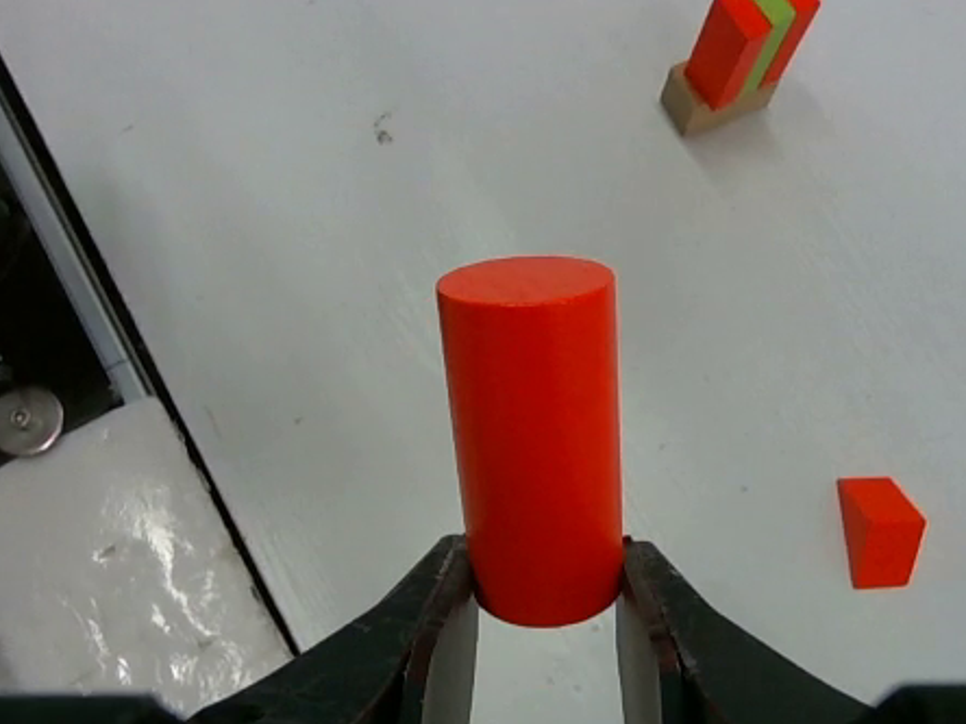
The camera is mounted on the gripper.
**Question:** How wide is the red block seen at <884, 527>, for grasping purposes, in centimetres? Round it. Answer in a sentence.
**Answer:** The span of the red block seen at <884, 527> from edge to edge is 3 cm.

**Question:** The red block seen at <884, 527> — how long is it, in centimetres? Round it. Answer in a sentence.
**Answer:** End to end, the red block seen at <884, 527> spans about 5 cm.

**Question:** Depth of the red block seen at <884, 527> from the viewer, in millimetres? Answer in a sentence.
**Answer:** In this image, the depth of the red block seen at <884, 527> is roughly 348 mm.

